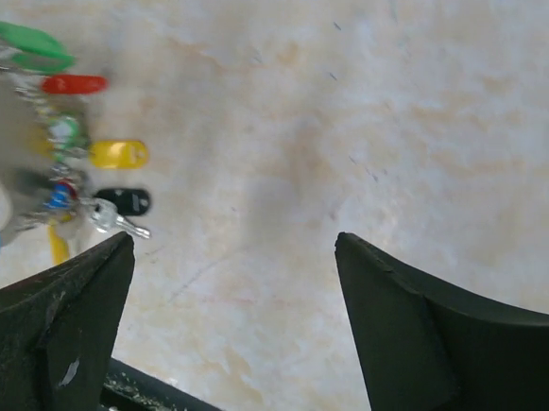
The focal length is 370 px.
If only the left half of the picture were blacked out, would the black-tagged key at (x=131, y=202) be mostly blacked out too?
yes
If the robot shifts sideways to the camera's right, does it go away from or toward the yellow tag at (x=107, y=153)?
away from
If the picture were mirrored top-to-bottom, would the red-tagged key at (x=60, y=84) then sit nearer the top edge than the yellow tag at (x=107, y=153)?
no
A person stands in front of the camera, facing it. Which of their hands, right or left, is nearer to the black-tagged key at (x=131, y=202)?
right
